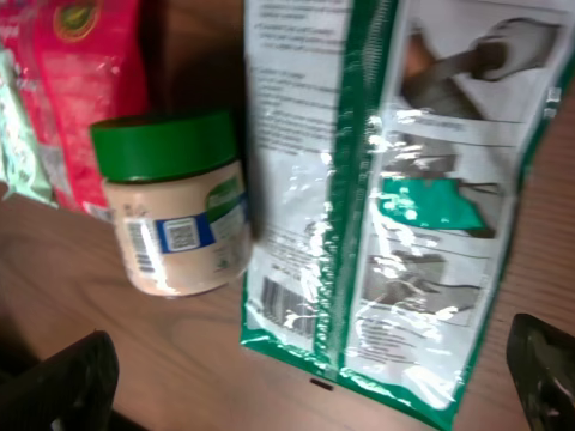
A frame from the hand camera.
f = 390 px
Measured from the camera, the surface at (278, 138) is 187 mm away.
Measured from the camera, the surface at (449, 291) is 174 mm away.
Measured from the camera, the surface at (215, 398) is 324 mm away.
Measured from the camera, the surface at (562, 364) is 73 mm away.
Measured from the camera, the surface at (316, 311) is 217 mm away.
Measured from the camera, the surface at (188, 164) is 169 mm away.
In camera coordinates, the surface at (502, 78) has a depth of 135 mm.
